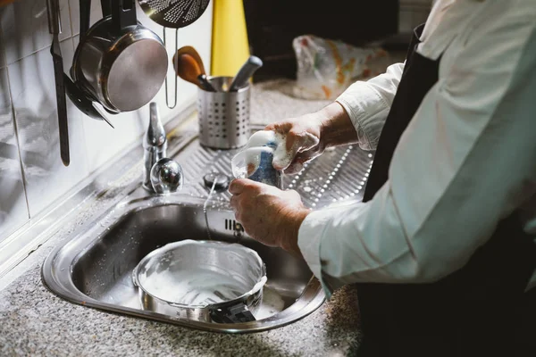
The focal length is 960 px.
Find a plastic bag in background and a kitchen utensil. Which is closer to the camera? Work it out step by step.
Plastic bag in background: at (333, 66), depth ≈ 211.5 cm
Kitchen utensil: at (202, 280), depth ≈ 159.0 cm
Comparison: 159.0 < 211.5
Answer: kitchen utensil
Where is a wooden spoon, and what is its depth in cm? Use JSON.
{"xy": [192, 70], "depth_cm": 180.3}
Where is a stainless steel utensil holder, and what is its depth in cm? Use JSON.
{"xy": [223, 115], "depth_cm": 181.1}
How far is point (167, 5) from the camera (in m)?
1.520
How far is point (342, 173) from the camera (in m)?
1.757
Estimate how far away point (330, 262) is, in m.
1.234
